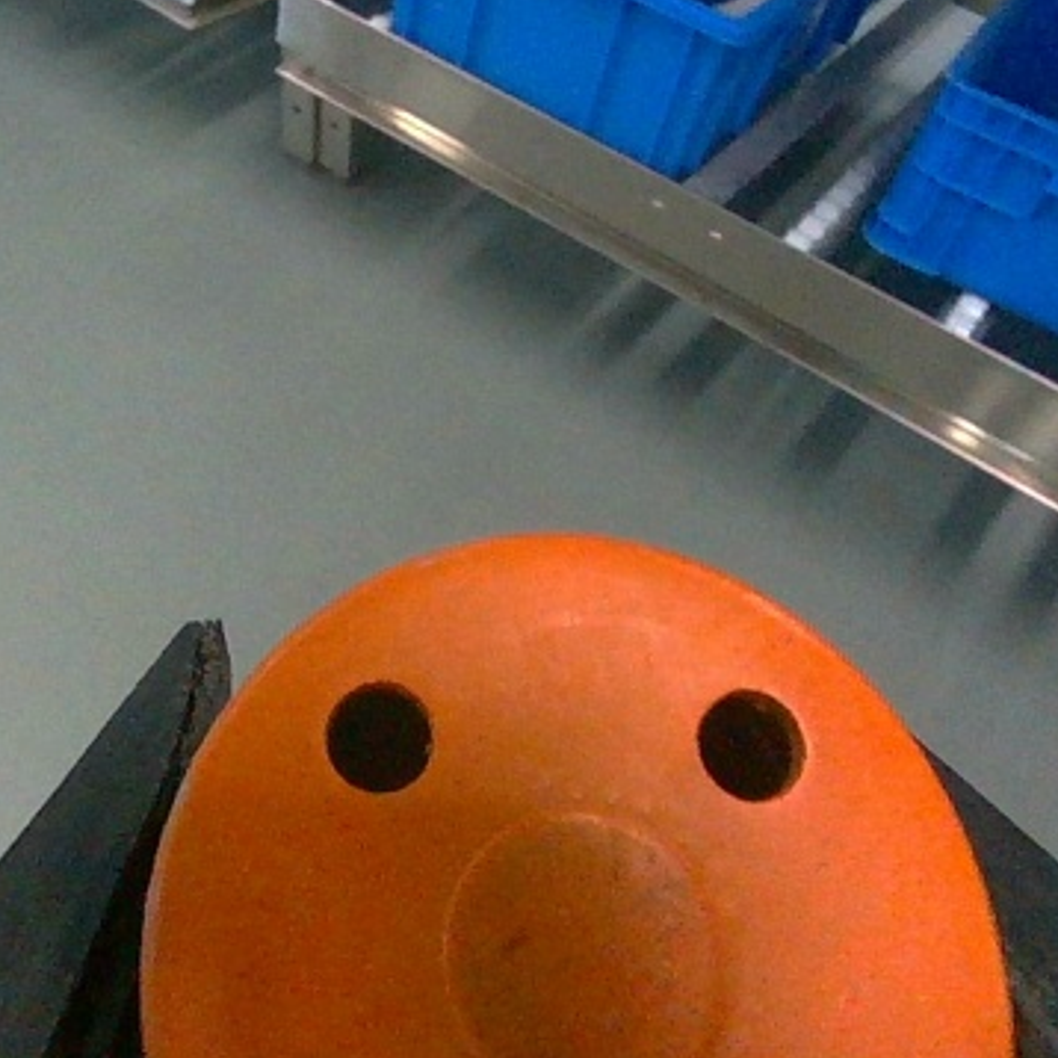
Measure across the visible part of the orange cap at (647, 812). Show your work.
Physical span ≈ 4.5 cm
Opposite edges: (175, 812), (953, 812)
Apparent span = 953 − 175 = 778 px
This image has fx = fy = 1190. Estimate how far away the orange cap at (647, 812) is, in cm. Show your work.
Depth = focal length × physical span / apparent span = 1190 × 4.5 / 778 = 6.9 cm
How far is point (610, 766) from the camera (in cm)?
6.6
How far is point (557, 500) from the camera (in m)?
1.257
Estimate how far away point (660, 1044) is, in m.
0.061
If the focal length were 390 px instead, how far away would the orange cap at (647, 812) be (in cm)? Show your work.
Depth = focal length × physical span / apparent span = 390 × 4.5 / 778 = 2.3 cm
